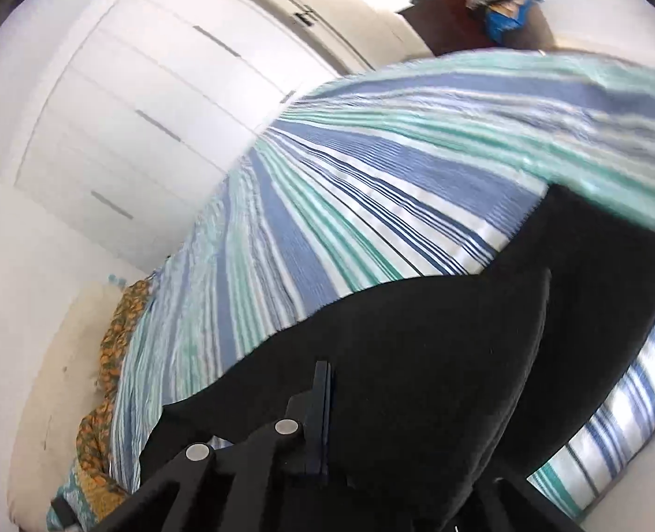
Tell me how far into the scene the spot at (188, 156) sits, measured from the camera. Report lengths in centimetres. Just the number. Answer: 198.2
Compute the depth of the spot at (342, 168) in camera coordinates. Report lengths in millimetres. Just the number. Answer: 464
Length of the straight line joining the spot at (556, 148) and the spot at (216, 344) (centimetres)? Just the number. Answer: 57.6
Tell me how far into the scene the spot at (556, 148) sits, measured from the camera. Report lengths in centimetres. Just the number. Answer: 18.6
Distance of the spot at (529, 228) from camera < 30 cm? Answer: Yes
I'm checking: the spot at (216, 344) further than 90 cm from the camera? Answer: No
